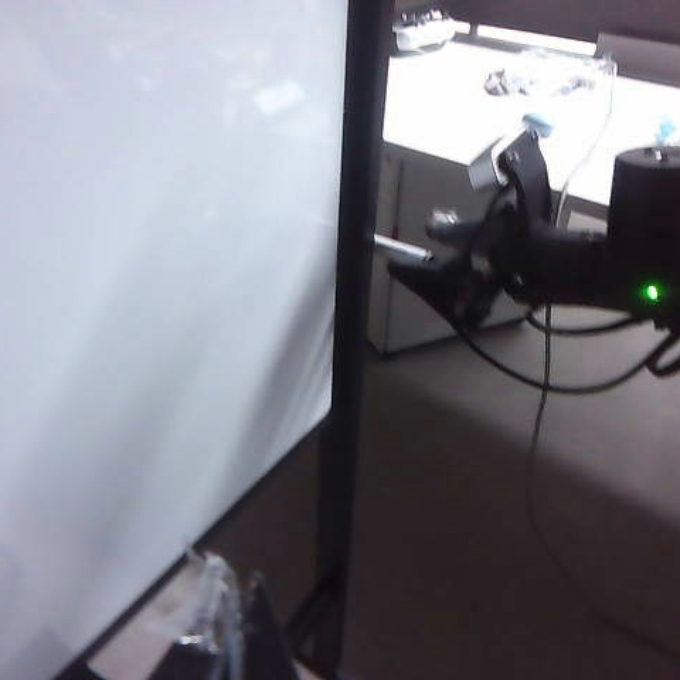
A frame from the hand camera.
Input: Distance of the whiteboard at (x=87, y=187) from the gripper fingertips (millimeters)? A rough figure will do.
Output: about 269 millimeters
